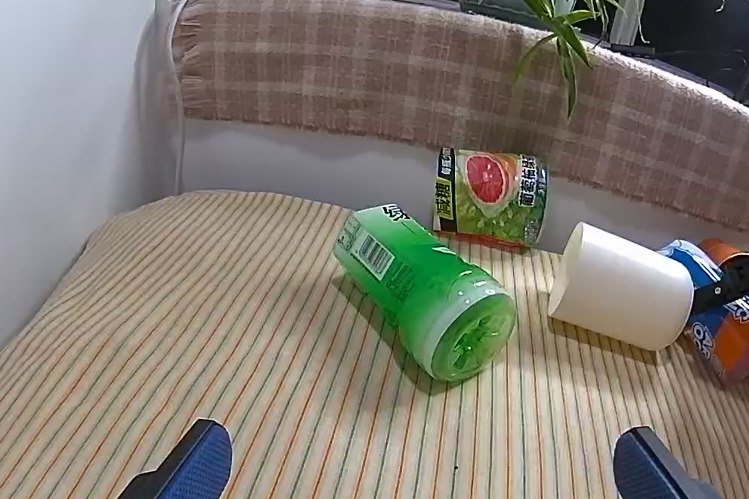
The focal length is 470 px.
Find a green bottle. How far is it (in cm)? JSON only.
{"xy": [425, 291], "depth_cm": 25.3}
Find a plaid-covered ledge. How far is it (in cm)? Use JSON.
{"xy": [417, 68], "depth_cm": 38.0}
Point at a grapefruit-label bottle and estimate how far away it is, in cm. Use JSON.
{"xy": [493, 200], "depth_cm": 37.7}
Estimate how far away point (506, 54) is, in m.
0.366
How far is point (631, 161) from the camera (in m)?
0.406
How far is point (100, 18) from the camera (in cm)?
27.7
